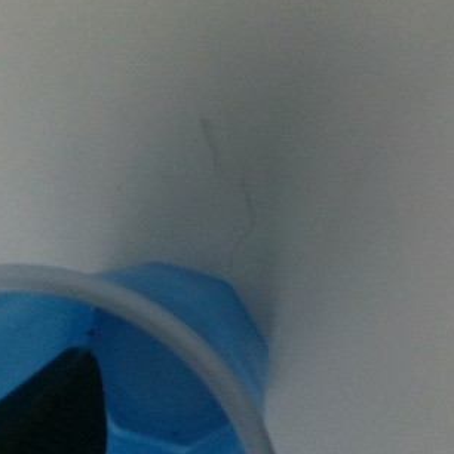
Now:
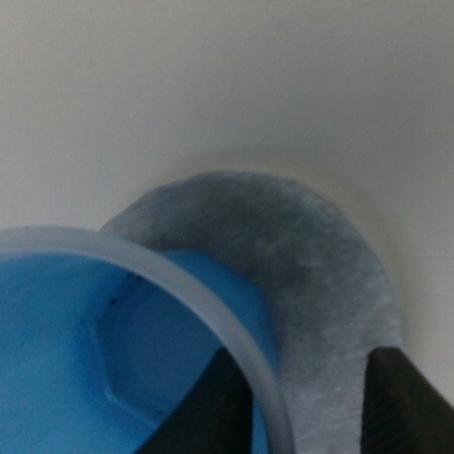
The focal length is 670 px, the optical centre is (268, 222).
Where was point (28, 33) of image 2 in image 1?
out of view
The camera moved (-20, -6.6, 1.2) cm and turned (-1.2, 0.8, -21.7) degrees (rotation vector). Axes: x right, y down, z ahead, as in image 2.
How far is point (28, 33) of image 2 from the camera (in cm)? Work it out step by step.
Match in image 1: out of view, so can't triangulate
Estimated depth ≈ 18.2 cm
